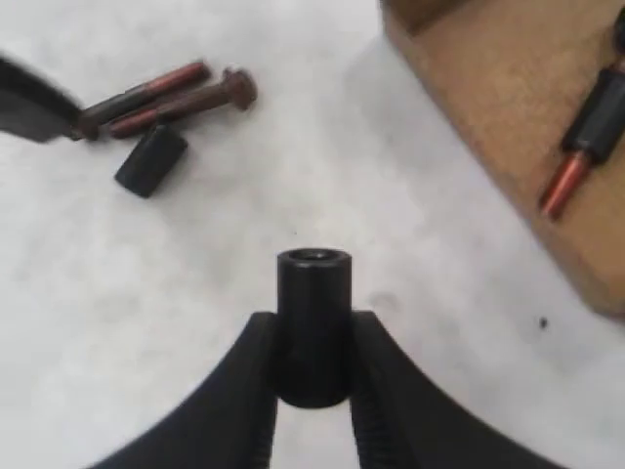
Q1. Guess how far the spot at pixel (506, 74) is from the lens. Reply in plain English.
A1. Depth: 20.9 cm.

Q2. Please tell me the depth of the spot at pixel (279, 256) as seen from the camera. Reply in plain English.
A2. 11.7 cm, roughly.

Q3. What depth would a depth sensor at the camera report for the spot at pixel (544, 105)? Reply in plain English.
A3. Somewhere near 20.5 cm.

Q4. Tell me which of the spot at pixel (603, 376) and the spot at pixel (82, 73) is more distant from the lens. Reply in plain English.
A4. The spot at pixel (82, 73) is further.

